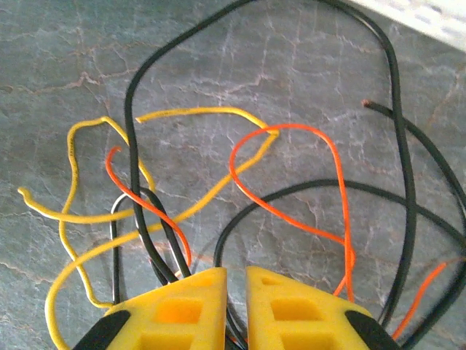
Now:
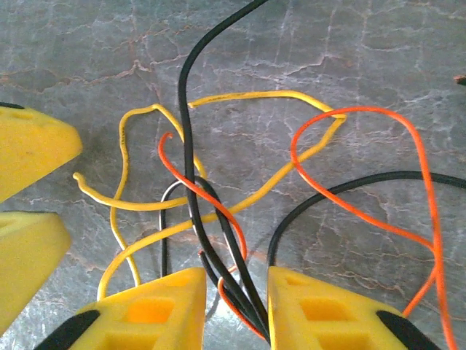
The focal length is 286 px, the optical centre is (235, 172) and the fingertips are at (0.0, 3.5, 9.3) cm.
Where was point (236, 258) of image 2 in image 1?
[179, 263]
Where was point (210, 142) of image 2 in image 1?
[158, 154]
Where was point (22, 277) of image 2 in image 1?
out of view
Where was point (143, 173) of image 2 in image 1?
[93, 184]
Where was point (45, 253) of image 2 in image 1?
out of view
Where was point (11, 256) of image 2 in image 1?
out of view
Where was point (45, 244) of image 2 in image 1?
out of view
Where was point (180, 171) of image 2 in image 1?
[128, 183]
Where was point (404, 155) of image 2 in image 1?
[328, 165]
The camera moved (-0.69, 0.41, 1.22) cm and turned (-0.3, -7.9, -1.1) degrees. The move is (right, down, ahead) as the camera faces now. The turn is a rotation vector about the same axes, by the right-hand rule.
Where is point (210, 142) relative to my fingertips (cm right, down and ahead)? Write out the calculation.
In image 1: (158, 154)
Lens distortion: small
Corrected for the turn = (158, 154) rotated by (0.3, 7.9, 1.1) degrees = (199, 152)
Shift in x = 199 - 210 = -11 px
Pixels from centre = 199 - 235 = -36 px
Depth = (focal length · move right - pixels from centre · move ahead) / shift = (286 · (-0.69) - (-36) · 1.22) / (-11) = (-197.34 - (-43.92)) / (-11) = -153.42 / (-11) = 13.9 cm
Right of the camera = (x - centre x) · depth / focal length = (210 - 235) · 13.9 / 286 = -1.2 cm
Down from the camera = (y - centre y) · depth / focal length = (142 - 172) · 13.9 / 286 = -1.5 cm
From the fingertips = (right, down, depth) - fingertips = (-1.2, -1.5, 13.9) - (0.0, 3.5, 9.3) = (-1.2, -5.0, 4.6) cm
Is that point where the fingertips would close? no
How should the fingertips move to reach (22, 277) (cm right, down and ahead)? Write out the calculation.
In image 1: out of view, so can't triangulate
Estimated depth ≈ 7.9 cm
Right of the camera = (x - centre x) · depth / focal length = (22 - 235) · 7.9 / 286 = -5.9 cm
Down from the camera = (y - centre y) · depth / focal length = (277 - 172) · 7.9 / 286 = 2.9 cm
From the fingertips = (right, down, depth) - fingertips = (-5.9, 2.9, 7.9) - (0.0, 3.5, 9.3) = (-5.9, -0.6, -1.4) cm
Is that point where the fingertips would close? no
